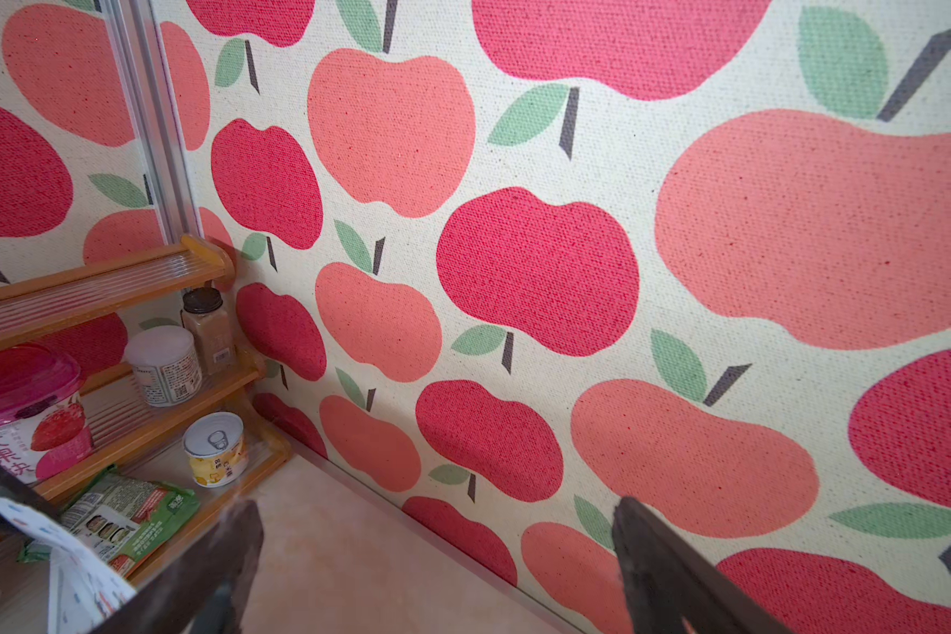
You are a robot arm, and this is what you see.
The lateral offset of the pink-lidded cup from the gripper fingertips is 377 mm left.
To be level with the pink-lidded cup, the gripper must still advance 196 mm.
